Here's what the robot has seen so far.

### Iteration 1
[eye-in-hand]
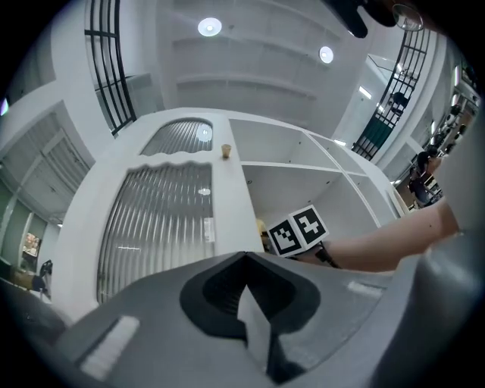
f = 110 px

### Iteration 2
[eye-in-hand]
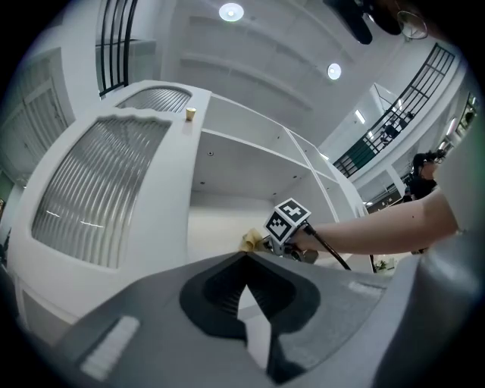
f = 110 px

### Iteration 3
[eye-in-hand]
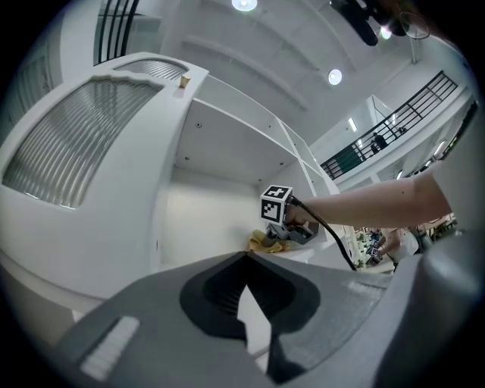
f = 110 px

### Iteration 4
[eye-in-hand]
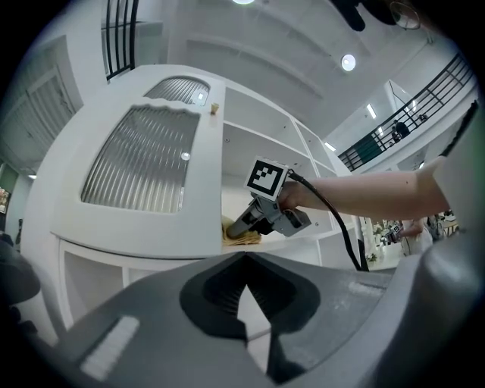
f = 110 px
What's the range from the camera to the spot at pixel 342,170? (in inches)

53.9 inches

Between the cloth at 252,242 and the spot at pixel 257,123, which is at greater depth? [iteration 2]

the spot at pixel 257,123

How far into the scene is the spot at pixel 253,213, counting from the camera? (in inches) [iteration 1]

6.5 inches

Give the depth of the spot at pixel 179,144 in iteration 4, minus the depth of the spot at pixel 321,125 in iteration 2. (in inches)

-110.7 inches

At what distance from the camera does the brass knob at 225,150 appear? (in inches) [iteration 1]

8.4 inches

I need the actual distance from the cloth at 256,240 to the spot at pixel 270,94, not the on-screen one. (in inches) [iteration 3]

130.5 inches

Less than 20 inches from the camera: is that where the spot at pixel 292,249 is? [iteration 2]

yes

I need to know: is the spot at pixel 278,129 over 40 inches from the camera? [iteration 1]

no

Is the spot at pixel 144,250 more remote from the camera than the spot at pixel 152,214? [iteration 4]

no

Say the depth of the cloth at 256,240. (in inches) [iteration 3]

14.8 inches

